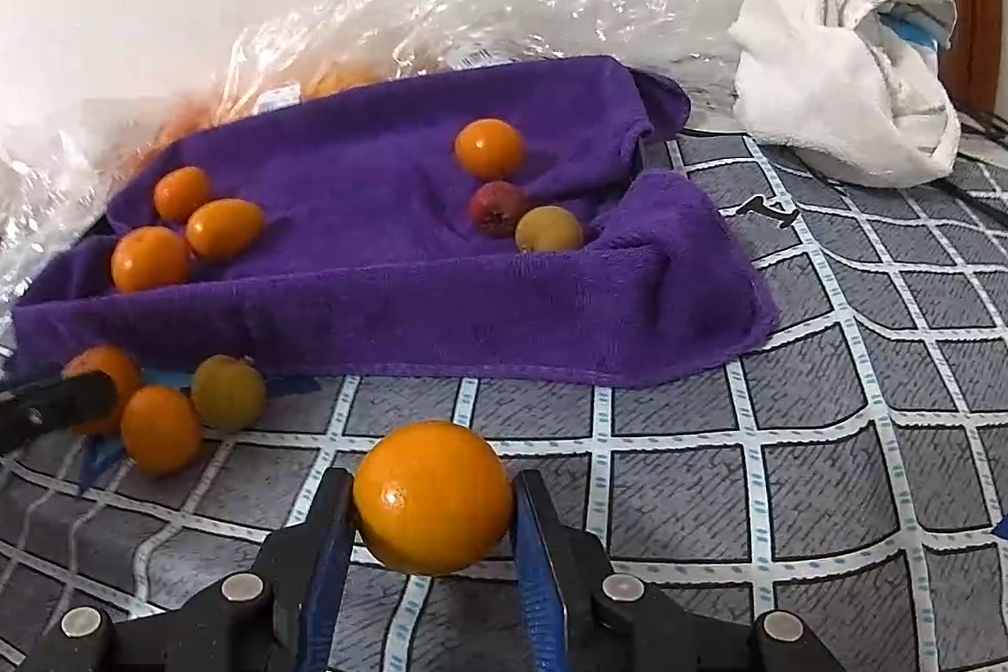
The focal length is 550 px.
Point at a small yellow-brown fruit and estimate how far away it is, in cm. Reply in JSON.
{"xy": [227, 388], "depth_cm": 17.8}
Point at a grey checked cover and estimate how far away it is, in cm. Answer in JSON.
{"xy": [835, 477], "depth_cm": 11.1}
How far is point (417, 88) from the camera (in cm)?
31.6
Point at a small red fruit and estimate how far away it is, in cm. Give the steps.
Pixel: (497, 209)
Endpoints: (483, 232), (510, 182)
Size in pixels = √((510 - 483)² + (232 - 182)²) = 57 px
Real size ≈ 2.4 cm
Depth = focal length × real size / size in pixels = 550 × 2.4 / 57 = 23.2 cm
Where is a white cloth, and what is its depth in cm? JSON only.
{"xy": [825, 82], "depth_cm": 17.5}
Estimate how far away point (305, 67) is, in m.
0.415
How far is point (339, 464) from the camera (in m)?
0.165
